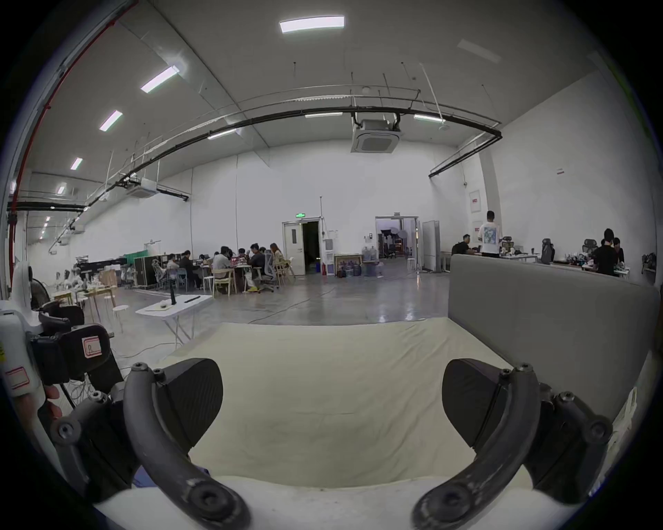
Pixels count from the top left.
- Next: pixel (256, 332) or pixel (197, 196), which is closer to the camera? Return JSON.
- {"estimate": "pixel (256, 332)"}
- How far does pixel (252, 315) lie from the point of view of this shot? I need it in feet. Return JSON.
- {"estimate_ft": 10.0}
- Does pixel (346, 108) sit beyond the 6 feet mark from the camera? Return JSON.
- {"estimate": true}
- Range to pixel (366, 422)? I need it in feet. Return JSON.
- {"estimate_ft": 1.8}
- How much distance separates the camera from pixel (330, 328)? I need it in feet. Return JSON.
- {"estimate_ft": 4.6}
- Now find how far pixel (366, 422) is from pixel (346, 108). I need it in feet. Return JSON.
- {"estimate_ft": 13.5}
